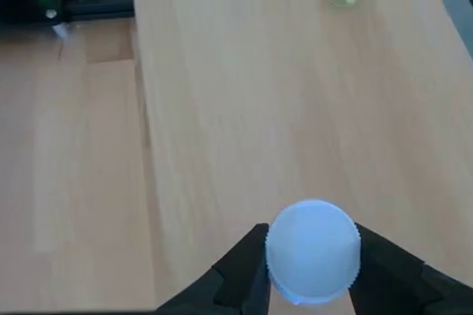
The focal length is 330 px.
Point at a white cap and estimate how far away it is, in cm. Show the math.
Position in the image: (313, 235)
Edges: (313, 200), (313, 304)
Apparent size = 304 - 200 = 104 px
Physical size ≈ 2.8 cm
Depth = focal length · physical size / apparent size = 330 · 2.8 / 104 = 8.9 cm
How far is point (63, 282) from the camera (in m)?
0.27
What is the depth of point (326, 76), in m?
0.19
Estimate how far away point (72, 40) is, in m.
0.35
